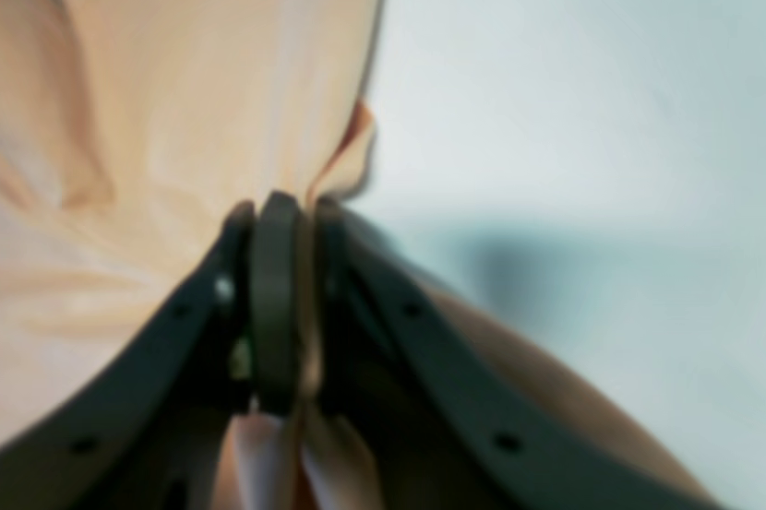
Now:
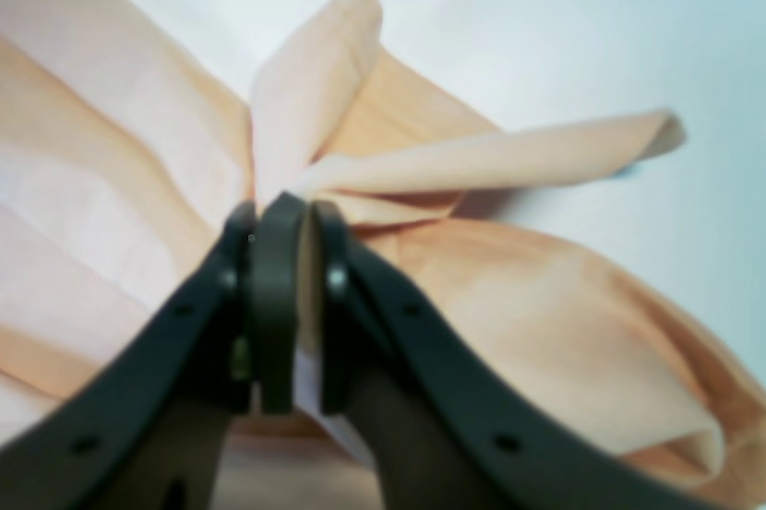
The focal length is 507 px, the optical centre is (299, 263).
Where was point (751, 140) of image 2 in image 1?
out of view
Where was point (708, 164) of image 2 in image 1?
out of view
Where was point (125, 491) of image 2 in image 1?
on the gripper
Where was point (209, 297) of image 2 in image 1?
on the gripper
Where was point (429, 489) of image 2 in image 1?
on the gripper
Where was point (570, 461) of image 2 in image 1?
on the gripper
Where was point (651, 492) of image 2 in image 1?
on the gripper
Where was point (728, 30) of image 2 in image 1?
out of view
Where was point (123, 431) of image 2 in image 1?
on the gripper
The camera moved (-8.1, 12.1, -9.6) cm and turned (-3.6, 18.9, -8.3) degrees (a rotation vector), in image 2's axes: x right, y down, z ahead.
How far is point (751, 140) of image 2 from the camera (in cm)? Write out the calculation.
In image 1: out of view, so can't triangulate
Depth by eye ≈ 23.1 cm
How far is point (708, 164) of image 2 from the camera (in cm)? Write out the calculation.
In image 1: out of view, so can't triangulate
Depth by eye ≈ 23.2 cm
